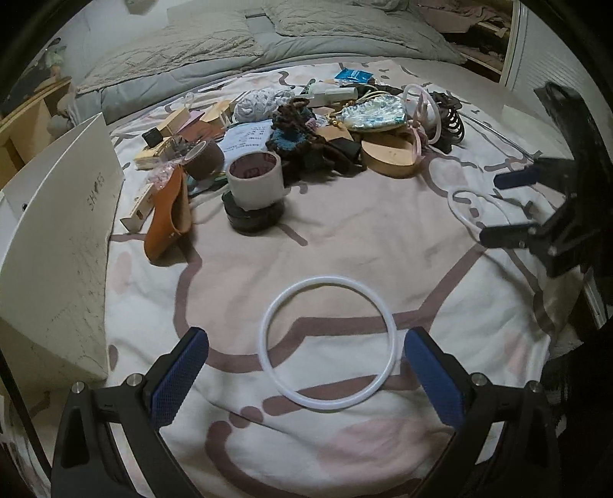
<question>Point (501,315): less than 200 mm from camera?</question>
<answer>yes</answer>
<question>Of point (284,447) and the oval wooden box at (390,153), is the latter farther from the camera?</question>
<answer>yes</answer>
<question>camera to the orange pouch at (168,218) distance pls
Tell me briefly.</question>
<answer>About 152 mm.</answer>
